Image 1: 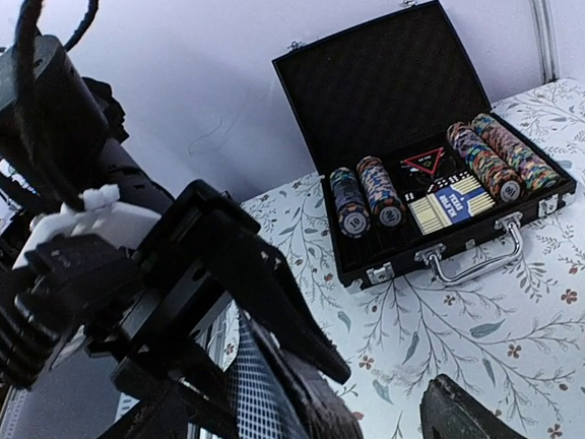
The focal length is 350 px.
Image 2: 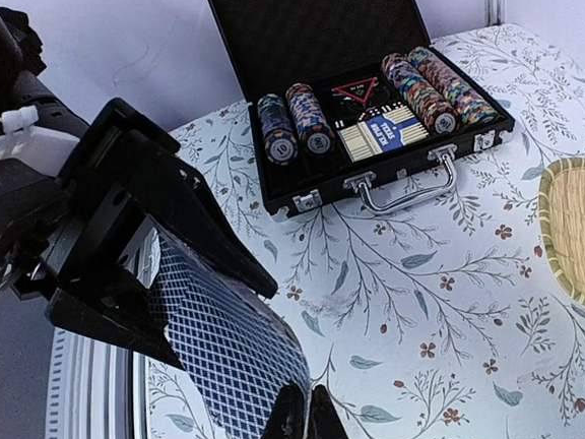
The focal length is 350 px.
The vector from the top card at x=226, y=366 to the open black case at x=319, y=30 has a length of forty-eight centimetres.
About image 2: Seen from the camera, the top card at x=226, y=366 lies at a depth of ten centimetres.
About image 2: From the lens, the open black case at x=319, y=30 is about forty-six centimetres away.
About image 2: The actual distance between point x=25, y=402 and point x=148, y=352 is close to forty centimetres.
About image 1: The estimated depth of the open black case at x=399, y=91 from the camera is forty-nine centimetres.
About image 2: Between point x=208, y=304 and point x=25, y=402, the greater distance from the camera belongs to point x=25, y=402.
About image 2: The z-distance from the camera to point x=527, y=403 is twenty centimetres.
